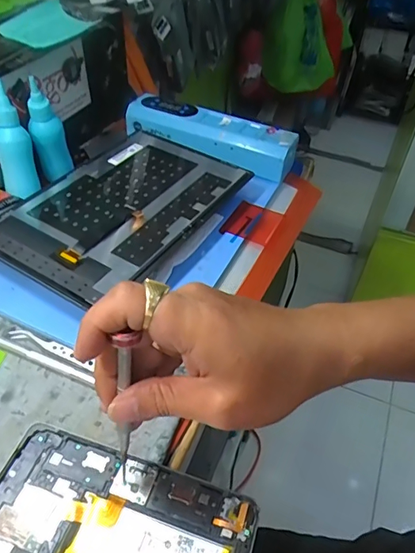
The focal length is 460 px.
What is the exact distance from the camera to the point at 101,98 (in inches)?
23.37

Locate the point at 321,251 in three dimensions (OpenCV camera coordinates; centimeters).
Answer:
(41.5, -9.1, 167.2)

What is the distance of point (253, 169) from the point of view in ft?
1.776

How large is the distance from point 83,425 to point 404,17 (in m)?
2.363

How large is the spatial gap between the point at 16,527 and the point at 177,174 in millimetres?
348

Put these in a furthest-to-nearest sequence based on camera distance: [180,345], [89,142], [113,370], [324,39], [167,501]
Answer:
[324,39] → [89,142] → [167,501] → [113,370] → [180,345]

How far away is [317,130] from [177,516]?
2.341 meters

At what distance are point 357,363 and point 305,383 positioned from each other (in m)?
0.040

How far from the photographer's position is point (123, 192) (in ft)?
1.534

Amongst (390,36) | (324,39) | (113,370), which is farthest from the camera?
(390,36)

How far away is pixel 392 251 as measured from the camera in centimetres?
107.3

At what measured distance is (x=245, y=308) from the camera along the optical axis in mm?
245

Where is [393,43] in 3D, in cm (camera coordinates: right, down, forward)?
(88.0, -110.5, 217.6)

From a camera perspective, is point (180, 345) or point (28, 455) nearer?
point (180, 345)

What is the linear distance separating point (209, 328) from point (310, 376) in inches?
2.69

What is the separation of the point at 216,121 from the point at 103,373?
389 millimetres

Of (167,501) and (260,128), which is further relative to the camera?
(260,128)

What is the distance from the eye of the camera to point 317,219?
172.5 cm

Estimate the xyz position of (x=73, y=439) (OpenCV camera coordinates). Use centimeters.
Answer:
(-9.2, 11.2, 31.6)

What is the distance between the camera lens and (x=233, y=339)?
224 millimetres

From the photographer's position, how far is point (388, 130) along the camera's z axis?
2.502 meters

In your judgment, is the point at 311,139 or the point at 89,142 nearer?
the point at 89,142

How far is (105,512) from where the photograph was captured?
286 mm
